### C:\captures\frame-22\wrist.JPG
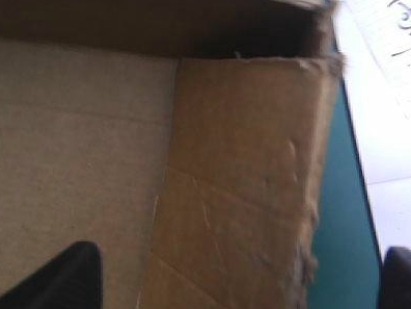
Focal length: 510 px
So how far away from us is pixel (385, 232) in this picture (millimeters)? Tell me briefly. It's about 239 mm away.
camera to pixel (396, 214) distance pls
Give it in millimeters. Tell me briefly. Maybe 240 mm.
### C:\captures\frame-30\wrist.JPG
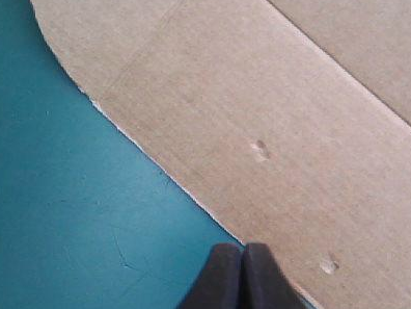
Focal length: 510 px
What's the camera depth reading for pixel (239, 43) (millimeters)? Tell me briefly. 253 mm or so.
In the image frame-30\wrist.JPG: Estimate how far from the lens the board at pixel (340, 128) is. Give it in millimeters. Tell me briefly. I'd say 245 mm.
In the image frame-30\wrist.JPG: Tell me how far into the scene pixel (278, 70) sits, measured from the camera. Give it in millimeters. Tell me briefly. 250 mm, roughly.
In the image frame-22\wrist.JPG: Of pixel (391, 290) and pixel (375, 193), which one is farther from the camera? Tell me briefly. Pixel (375, 193), it's more distant.
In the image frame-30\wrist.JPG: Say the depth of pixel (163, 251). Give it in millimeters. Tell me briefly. The camera is 266 mm from pixel (163, 251).
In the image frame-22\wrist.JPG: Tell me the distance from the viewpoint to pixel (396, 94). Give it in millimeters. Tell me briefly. Pixel (396, 94) sits about 247 mm away.
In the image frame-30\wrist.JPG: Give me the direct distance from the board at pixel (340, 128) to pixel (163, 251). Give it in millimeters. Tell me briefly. That's roughly 108 mm.
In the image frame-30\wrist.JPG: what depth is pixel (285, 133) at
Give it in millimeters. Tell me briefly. 251 mm, roughly.
